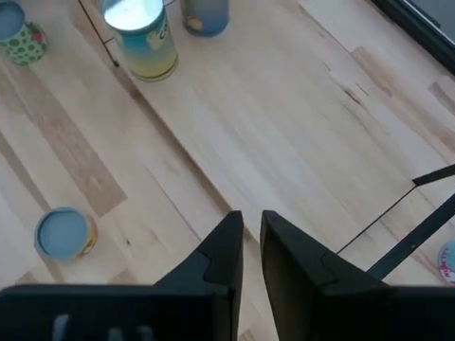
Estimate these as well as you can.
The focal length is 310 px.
From the end effector fingertips to the silver lid it is 12.1 in.
The separation between the fingertips and the blue-topped can @ (205,13) measures 14.1 in.
